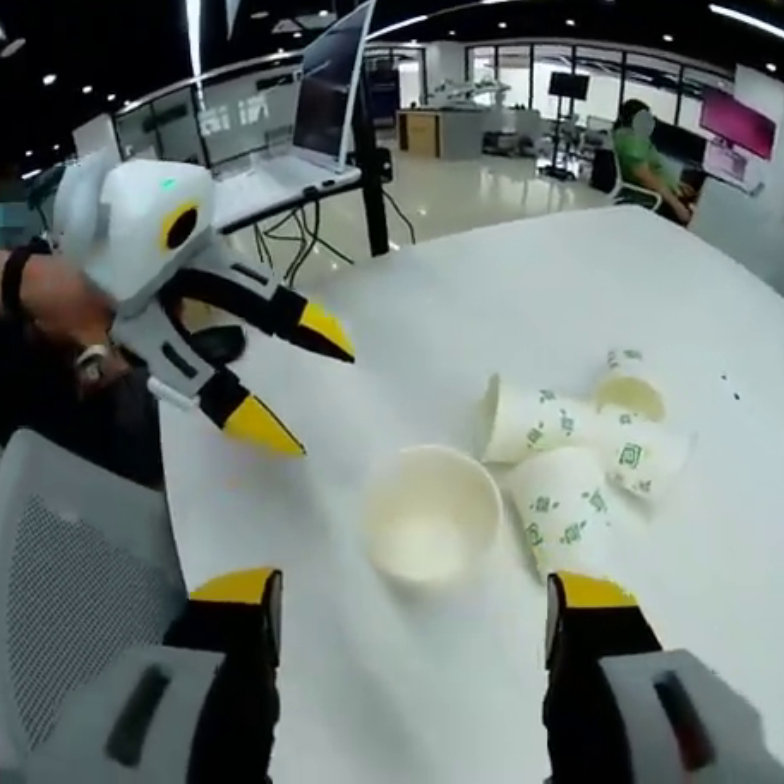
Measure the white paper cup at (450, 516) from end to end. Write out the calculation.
Real size ≈ 6.7 cm
Edge pixels: (364, 516), (500, 516)
Apparent size = 500 - 364 = 136 px
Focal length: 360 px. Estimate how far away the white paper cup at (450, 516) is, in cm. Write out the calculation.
Distance = focal length · real size / apparent size = 360 · 6.7 / 136 = 17.7 cm
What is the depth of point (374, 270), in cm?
51.1
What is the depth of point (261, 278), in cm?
20.6
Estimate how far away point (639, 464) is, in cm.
22.5
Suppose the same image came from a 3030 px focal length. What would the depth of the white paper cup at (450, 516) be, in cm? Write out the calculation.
Distance = focal length · real size / apparent size = 3030 · 6.7 / 136 = 149.3 cm
